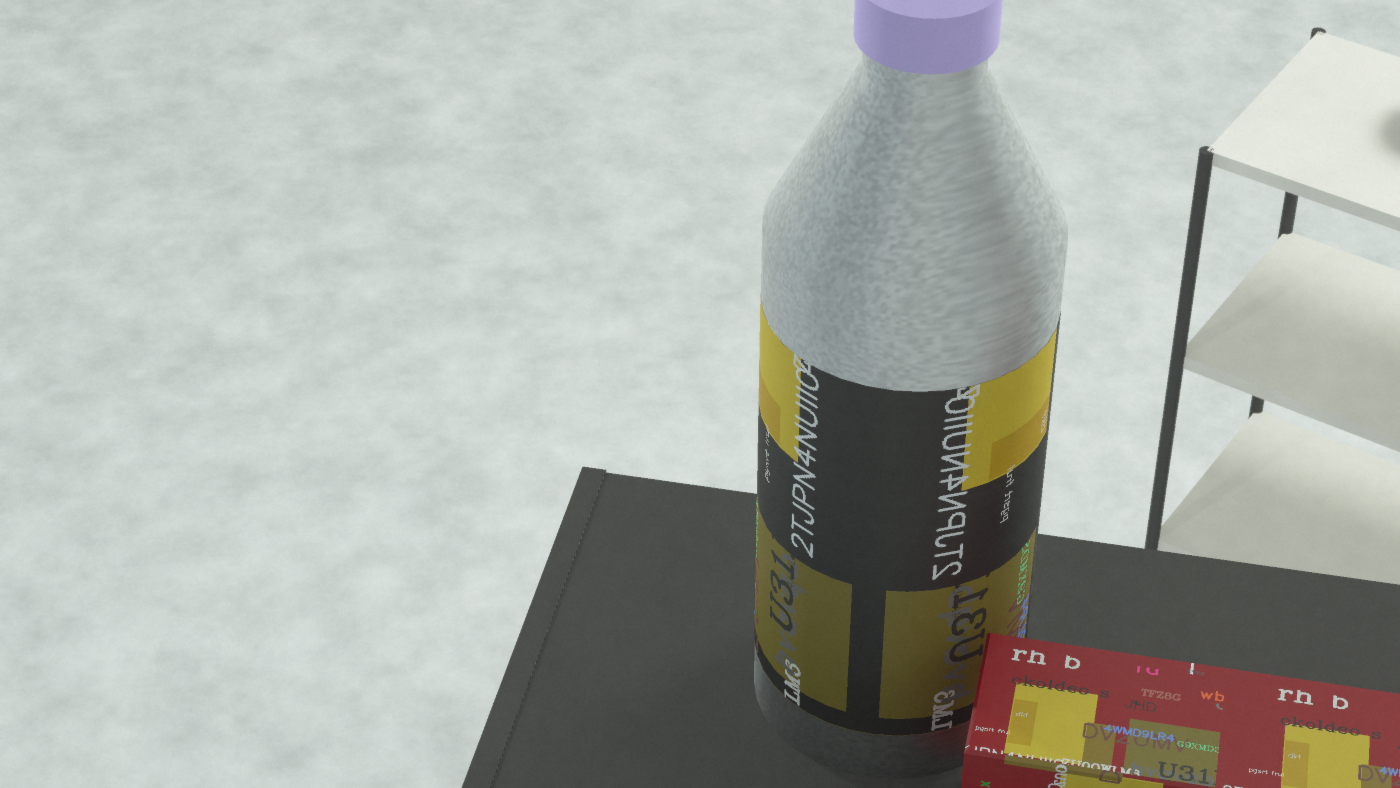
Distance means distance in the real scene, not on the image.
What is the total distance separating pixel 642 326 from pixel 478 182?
0.331 m

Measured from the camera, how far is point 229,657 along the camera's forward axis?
8.599 feet

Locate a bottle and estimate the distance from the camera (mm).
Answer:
[902, 396], 591 mm

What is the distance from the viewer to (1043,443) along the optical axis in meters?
0.626

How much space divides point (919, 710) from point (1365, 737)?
0.103 metres

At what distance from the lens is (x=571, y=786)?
2.179ft

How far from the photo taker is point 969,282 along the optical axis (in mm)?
577

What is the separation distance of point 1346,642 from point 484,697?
1.926 m

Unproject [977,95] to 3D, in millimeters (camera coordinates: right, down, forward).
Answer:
(57, -61, 572)

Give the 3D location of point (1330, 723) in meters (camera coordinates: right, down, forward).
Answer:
(0.139, 0.072, 0.615)

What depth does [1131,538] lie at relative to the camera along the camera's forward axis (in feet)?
9.020

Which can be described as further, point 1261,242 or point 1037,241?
point 1261,242

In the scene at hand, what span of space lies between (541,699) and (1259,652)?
0.180 metres

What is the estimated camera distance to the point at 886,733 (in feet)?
2.152

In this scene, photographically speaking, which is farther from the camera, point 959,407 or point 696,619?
point 696,619

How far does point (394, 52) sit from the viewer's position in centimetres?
343.3

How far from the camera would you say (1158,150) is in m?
3.270

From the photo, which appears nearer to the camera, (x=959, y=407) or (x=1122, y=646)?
(x=959, y=407)
